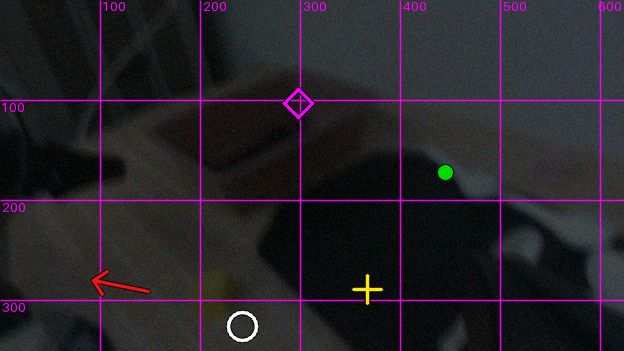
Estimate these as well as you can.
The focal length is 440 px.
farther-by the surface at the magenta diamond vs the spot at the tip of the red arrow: 11.1 inches
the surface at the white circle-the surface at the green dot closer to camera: the surface at the white circle
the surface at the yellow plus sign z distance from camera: 19.1 inches
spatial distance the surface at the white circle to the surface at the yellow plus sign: 5.5 inches
